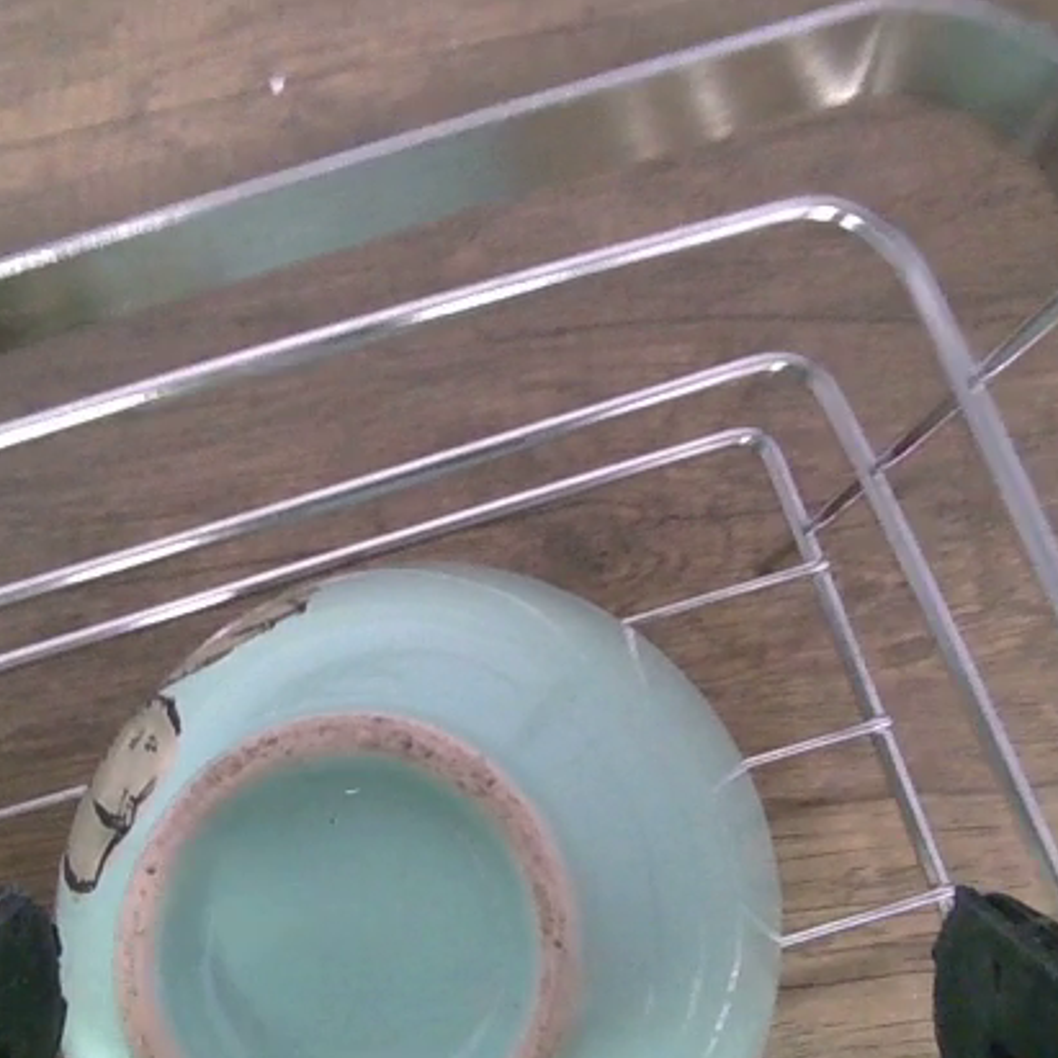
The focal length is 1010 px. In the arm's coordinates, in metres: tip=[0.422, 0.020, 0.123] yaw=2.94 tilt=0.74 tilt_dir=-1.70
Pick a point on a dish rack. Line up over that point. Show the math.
Dish rack: pixel (951, 52)
Going straight down, the gripper lands at: (504, 947)
Gap right in the picture ≈ 0.050 m
Gap up in the picture ≈ 0.094 m
Picture right, in the arm's axes = (cos(yaw), sin(yaw)) = (cos(2.94), sin(2.94)) = (-0.980, 0.200)
Picture up, in the arm's axes = (-sin(yaw), cos(yaw)) = (-0.200, -0.980)
Move = gap right · picture right + gap up · picture up = 0.050 · (-0.980, 0.200) + 0.094 · (-0.200, -0.980) = (-0.068, -0.082) m
Goal = tip + move = (0.422, 0.020) + (-0.068, -0.082) = (0.354, -0.062) m
Length of the move = √((-0.068)² + (-0.082)²) = 0.107 m
Lined up to begin with (within 0.02 m)? 0.107 ≥ 0.02, so no
